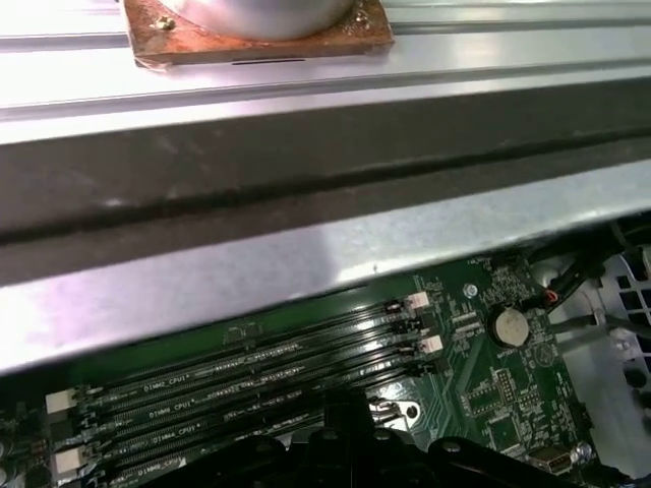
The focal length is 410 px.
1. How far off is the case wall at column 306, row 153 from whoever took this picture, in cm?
4.0 cm
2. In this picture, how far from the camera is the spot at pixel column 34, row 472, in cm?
14.8 cm
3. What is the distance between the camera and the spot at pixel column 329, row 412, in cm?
13.1 cm
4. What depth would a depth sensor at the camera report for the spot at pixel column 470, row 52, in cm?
28.4 cm
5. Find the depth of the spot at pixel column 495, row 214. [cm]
4.5 cm
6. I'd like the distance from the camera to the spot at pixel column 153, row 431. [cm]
16.0 cm
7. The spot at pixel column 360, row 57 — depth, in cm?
25.9 cm
